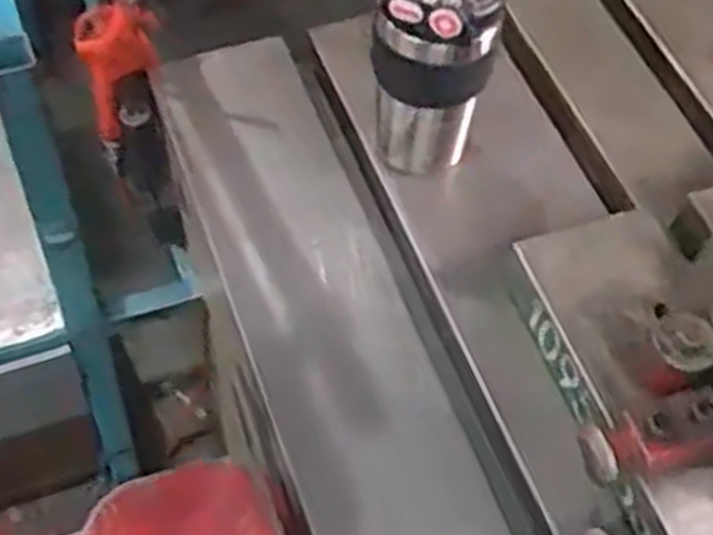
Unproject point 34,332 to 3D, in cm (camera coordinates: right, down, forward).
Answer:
(-34.2, 6.9, 105.1)

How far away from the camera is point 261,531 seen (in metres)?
0.605

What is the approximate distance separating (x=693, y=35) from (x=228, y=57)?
392mm

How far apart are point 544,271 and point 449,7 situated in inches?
7.34

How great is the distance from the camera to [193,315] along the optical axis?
110.3 cm

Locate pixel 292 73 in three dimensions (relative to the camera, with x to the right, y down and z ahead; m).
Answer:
(-0.050, -0.150, 0.772)

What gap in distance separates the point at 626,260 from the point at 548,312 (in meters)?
0.063

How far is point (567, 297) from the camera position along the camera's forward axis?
664 mm

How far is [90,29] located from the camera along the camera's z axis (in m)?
0.761

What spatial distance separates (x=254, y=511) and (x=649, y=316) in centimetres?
28.3

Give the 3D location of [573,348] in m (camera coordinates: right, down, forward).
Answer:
(0.140, 0.053, 0.657)

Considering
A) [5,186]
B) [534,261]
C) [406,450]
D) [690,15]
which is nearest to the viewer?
[534,261]

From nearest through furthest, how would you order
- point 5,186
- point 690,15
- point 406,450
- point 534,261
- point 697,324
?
1. point 697,324
2. point 534,261
3. point 406,450
4. point 690,15
5. point 5,186

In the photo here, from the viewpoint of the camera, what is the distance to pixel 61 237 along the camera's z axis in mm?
910

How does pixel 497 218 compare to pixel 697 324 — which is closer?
pixel 697 324

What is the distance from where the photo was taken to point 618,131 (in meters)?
0.815

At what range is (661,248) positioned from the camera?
0.675 metres

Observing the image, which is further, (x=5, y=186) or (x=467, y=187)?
(x=5, y=186)

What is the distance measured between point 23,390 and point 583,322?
67.8cm

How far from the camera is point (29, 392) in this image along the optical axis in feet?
3.604

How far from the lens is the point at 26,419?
1.152m

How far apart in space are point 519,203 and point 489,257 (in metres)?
0.045

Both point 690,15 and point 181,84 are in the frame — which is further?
point 690,15
